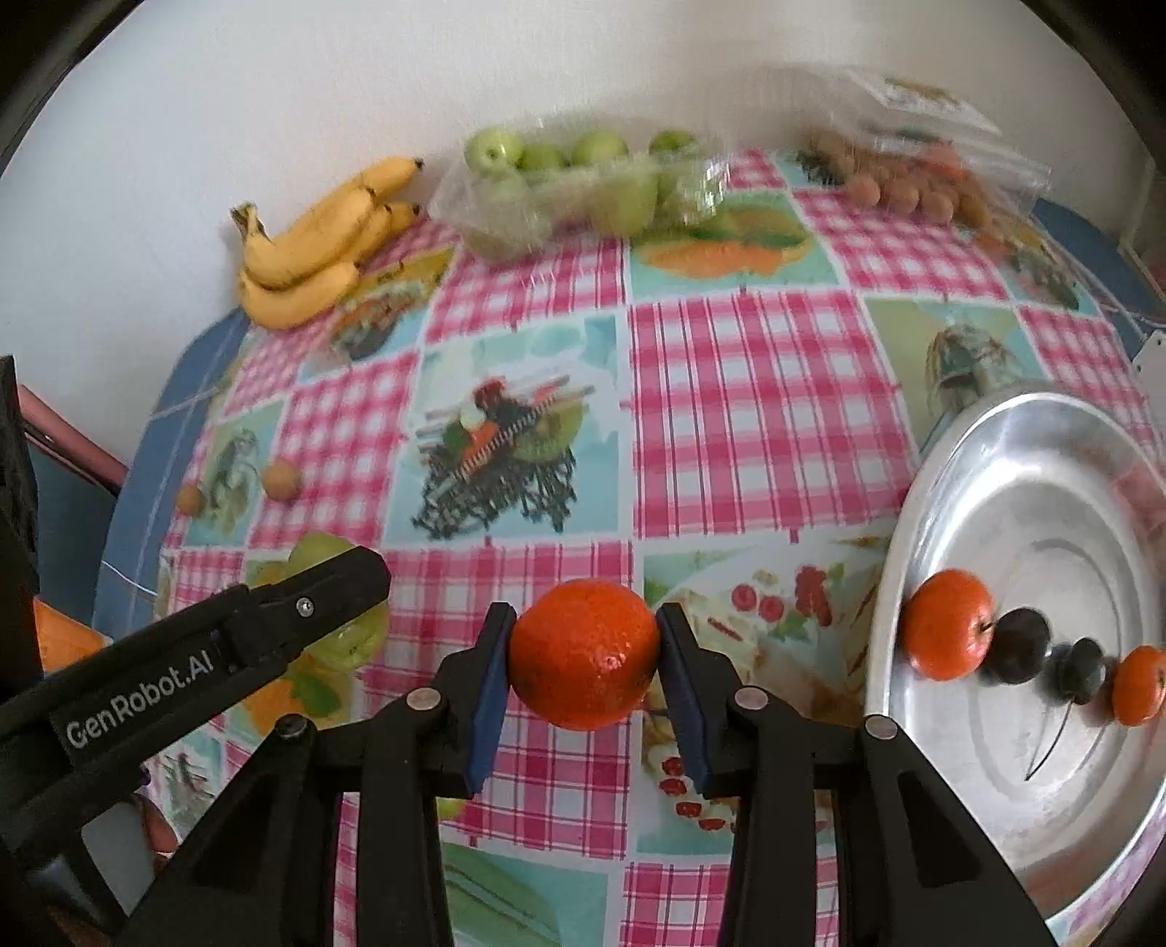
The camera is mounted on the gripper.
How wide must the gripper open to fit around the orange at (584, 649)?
3.6 centimeters.
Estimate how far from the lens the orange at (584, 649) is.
9.8 centimeters.
